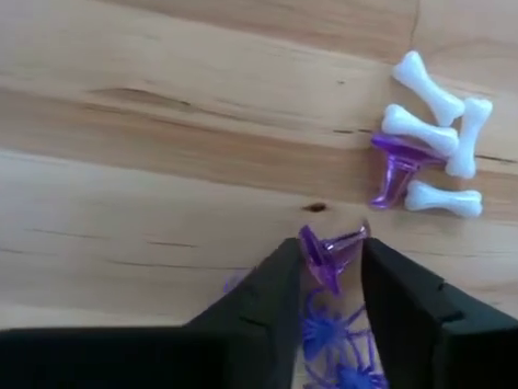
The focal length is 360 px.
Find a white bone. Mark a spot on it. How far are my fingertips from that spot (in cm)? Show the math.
Where the fingertips would meet: at (337, 251), depth ≈ 10.9 cm
White bone: at (411, 75), depth ≈ 10.9 cm
Forward = object depth - fingertip depth = 10.9 - 10.9 = 0.0 cm
Right of the fingertips ≈ 2.3 cm
Down from the fingertips ≈ -5.4 cm
Distance = √(forward² + right² + down²) = √(0.0² + 2.3² + (-5.4)²) = 5.9 cm
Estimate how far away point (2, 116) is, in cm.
9.6
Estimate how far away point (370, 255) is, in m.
0.093
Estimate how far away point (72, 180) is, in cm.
10.0
